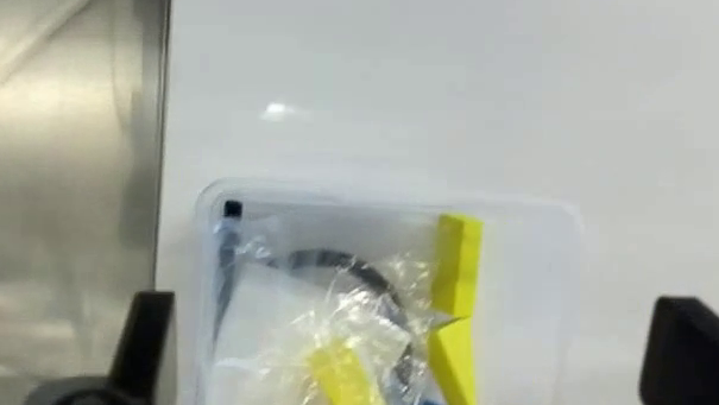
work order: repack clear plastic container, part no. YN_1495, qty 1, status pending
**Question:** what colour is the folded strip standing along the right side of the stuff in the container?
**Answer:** it's bright yellow.

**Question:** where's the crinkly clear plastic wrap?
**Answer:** in the clear container

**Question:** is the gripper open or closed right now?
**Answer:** it's open

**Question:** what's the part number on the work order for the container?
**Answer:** YN_1495

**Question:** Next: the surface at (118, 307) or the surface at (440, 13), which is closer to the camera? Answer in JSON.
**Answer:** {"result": "surface at (440, 13)"}

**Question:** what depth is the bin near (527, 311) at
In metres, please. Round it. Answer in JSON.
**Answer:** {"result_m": 0.58}

